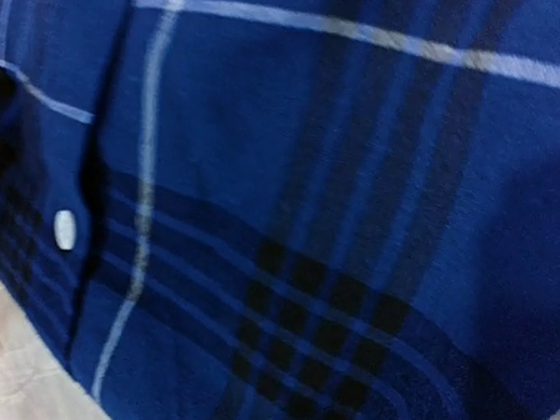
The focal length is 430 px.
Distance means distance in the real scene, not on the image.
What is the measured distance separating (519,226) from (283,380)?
0.192 feet

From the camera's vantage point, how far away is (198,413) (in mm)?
98

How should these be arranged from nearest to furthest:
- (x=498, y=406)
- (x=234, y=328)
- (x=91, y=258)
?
(x=498, y=406), (x=234, y=328), (x=91, y=258)

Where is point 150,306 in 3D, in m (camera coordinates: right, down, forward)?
(-0.035, 0.026, 0.109)

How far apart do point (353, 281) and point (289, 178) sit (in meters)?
0.02

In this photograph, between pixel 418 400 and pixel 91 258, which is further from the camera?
pixel 91 258

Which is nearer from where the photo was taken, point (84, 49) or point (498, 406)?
point (498, 406)

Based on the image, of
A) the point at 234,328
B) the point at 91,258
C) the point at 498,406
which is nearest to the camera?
the point at 498,406

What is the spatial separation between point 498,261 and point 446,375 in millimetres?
23

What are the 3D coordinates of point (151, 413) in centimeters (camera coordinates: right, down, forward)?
(-3.5, 5.5, 10.3)

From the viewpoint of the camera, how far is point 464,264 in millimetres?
68

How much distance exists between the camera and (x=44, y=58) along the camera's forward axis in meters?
0.12

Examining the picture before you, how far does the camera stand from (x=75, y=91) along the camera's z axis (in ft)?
0.36

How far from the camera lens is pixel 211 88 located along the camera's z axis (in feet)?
0.29

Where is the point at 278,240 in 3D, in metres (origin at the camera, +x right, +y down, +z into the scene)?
(0.000, 0.006, 0.088)

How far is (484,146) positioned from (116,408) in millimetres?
115

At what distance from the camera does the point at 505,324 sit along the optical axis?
0.208ft

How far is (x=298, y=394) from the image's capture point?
0.09 metres

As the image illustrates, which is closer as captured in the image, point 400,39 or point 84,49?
point 400,39

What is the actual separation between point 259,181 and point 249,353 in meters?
0.04

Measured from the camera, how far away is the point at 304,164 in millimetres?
83

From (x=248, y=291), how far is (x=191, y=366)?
0.091 feet

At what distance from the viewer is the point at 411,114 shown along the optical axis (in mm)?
71
